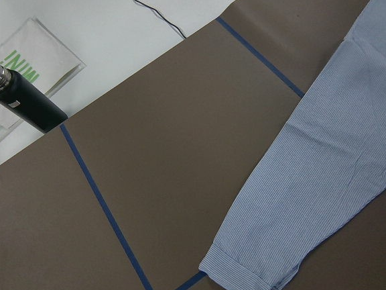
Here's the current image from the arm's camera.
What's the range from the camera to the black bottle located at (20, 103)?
~60.8 cm
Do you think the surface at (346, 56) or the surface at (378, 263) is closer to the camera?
the surface at (378, 263)
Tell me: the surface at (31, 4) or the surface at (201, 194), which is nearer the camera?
the surface at (201, 194)
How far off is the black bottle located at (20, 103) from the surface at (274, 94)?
~49.0 cm
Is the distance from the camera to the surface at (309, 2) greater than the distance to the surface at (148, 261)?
yep
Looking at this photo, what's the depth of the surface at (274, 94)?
~57.5 cm
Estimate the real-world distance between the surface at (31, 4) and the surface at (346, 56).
~91.4 cm
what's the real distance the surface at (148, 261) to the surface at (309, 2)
~58.6 cm
